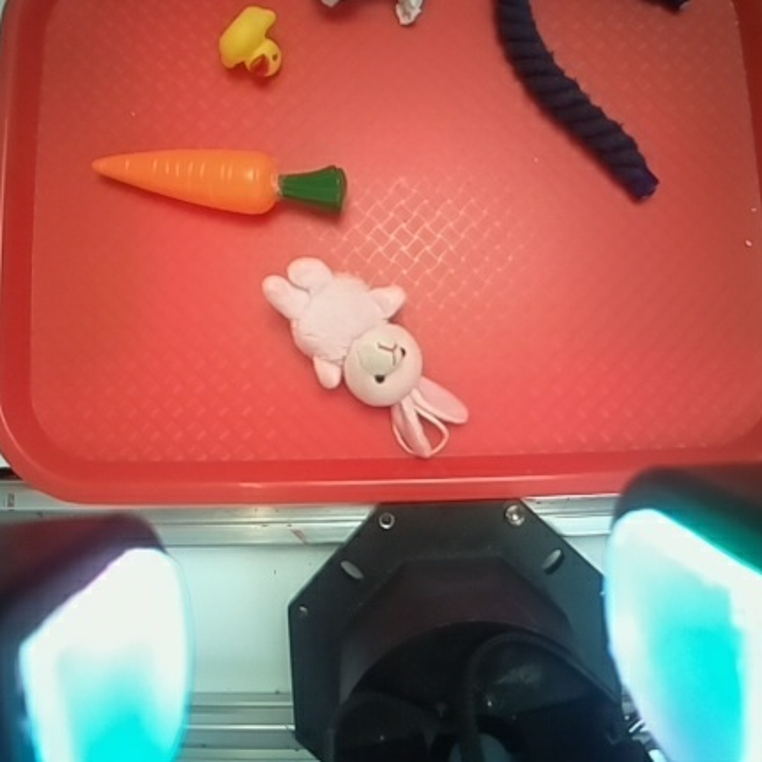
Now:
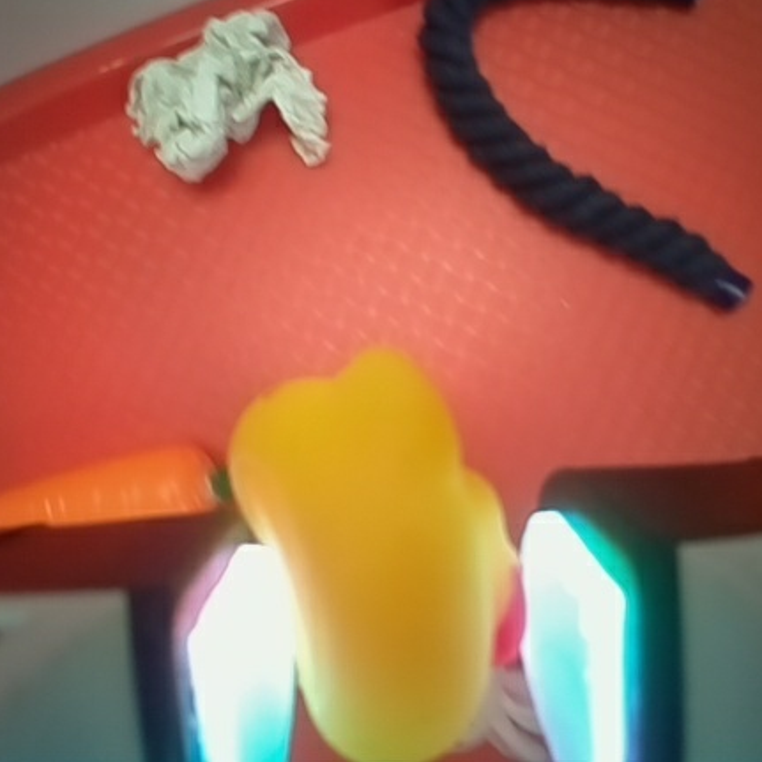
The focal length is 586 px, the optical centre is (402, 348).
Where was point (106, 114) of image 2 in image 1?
out of view
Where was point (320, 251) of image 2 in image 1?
[391, 78]
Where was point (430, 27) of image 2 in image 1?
out of view
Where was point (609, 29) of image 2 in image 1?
[619, 6]
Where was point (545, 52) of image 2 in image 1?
[574, 6]
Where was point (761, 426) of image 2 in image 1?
[641, 281]
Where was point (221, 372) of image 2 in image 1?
[302, 130]
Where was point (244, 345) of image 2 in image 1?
[322, 118]
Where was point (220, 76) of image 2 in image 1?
out of view
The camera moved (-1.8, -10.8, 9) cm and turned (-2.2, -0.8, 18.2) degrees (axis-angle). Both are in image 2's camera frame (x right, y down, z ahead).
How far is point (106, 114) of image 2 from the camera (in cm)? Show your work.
Same point in image 1: out of view, so can't triangulate
Depth ≈ 20.1 cm
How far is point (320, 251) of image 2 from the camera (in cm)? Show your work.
Same point in image 1: (391, 78)
Lens distortion: small
With the camera's turn undone = (391, 78) rotated by (2.2, 0.8, -18.2) degrees = (310, 67)
Shift in y = 67 - 251 = -184 px
Pixels from centre = 67 - 348 = -281 px
Depth = (focal length * move down - pixels from centre * move ahead) / shift = (586 * (-10.8) - (-281) * 9) / (-184) = (-6328.8 - (-2529)) / (-184) = -3799.8 / (-184) = 20.7 cm
